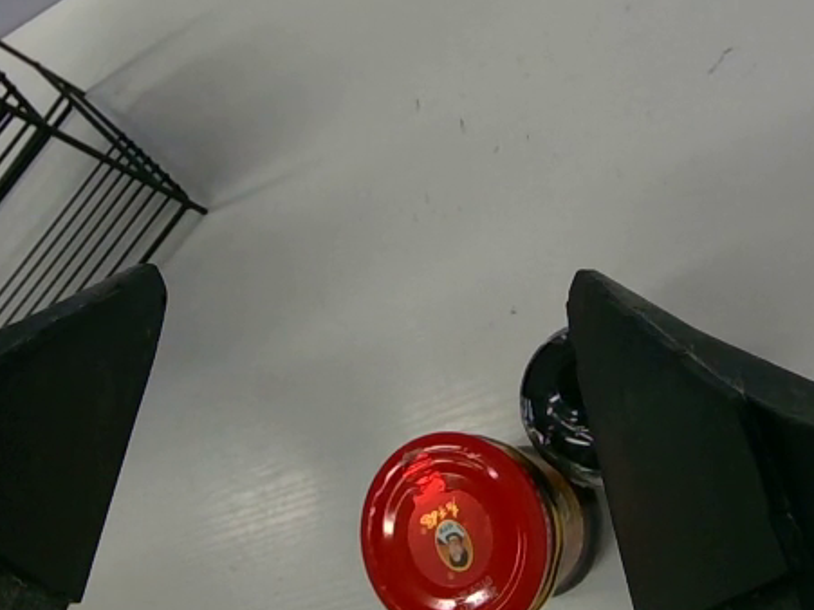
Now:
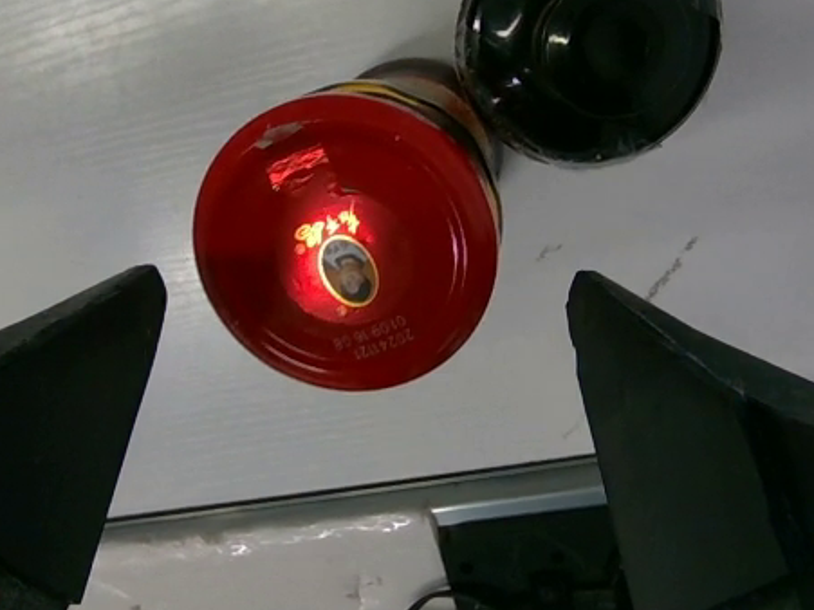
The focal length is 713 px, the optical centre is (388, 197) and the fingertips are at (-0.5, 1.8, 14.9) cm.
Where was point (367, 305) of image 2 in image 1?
[466, 570]
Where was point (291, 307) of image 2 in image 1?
[420, 577]
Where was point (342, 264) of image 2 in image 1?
[449, 540]
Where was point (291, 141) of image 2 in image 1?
[417, 461]
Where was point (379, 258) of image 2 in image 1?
[472, 534]
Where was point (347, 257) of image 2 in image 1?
[452, 534]
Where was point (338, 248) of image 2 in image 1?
[446, 528]
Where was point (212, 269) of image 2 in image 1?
[372, 559]
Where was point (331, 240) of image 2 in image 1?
[442, 523]
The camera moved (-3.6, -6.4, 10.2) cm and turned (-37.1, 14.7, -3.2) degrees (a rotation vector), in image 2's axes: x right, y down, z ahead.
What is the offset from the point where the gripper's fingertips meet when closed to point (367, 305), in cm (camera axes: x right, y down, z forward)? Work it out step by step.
In image 1: (466, 570)
Lens distortion: small
Corrected for the turn = (466, 570) rotated by (37.1, -14.7, 3.2) degrees = (271, 75)
Disparity in y = 75 - 305 = -230 px
Pixels from centre = 75 - 197 = -122 px
Depth = (focal length * move down - pixels from centre * move ahead) / disparity = (713 * (-6.4) - (-122) * 10.2) / (-230) = (-4563.2 - (-1244.4)) / (-230) = -3318.8 / (-230) = 14.4 cm
Right of the camera = (x - centre x) * depth / focal length = (367 - 388) * 14.4 / 713 = -0.4 cm
Down from the camera = (y - centre y) * depth / focal length = (305 - 197) * 14.4 / 713 = 2.2 cm
Offset = (right, down, depth) - fingertips = (-0.4, 2.2, 14.4) - (-0.5, 1.8, 14.9) = (0.1, 0.4, -0.5) cm
Would the fingertips close on that exact spot? yes
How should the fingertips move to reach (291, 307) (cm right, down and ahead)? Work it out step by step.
In image 1: (420, 577)
Lens distortion: small
Corrected for the turn = (420, 577) rotated by (37.1, -14.7, 3.2) degrees = (228, 80)
Disparity in y = 80 - 307 = -227 px
Pixels from centre = 80 - 197 = -117 px
Depth = (focal length * move down - pixels from centre * move ahead) / disparity = (713 * (-6.4) - (-117) * 10.2) / (-227) = (-4563.2 - (-1193.4)) / (-227) = -3369.8 / (-227) = 14.8 cm
Right of the camera = (x - centre x) * depth / focal length = (291 - 388) * 14.8 / 713 = -2.0 cm
Down from the camera = (y - centre y) * depth / focal length = (307 - 197) * 14.8 / 713 = 2.3 cm
Offset = (right, down, depth) - fingertips = (-2.0, 2.3, 14.8) - (-0.5, 1.8, 14.9) = (-1.5, 0.5, -0.1) cm
Would the fingertips close on that exact spot? yes
